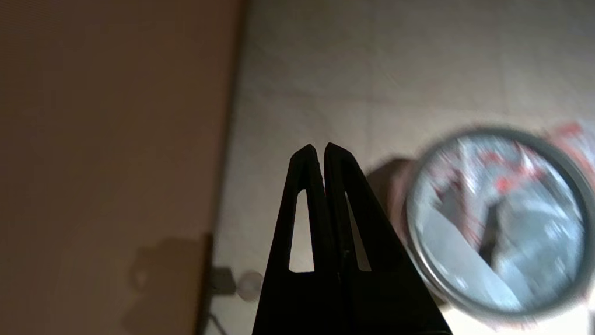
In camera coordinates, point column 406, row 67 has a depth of 87.7 cm.
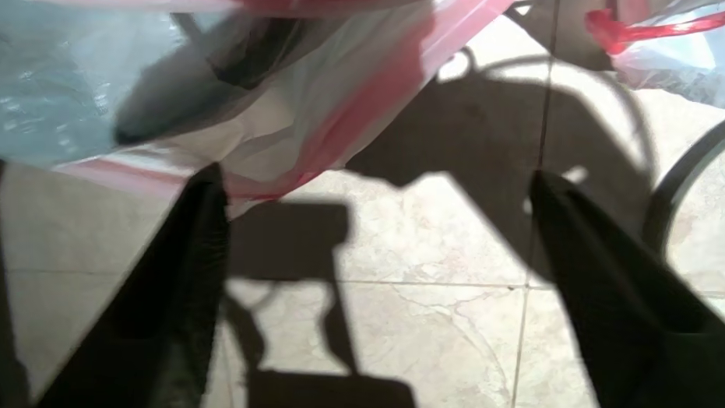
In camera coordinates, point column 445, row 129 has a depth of 43.1 cm.
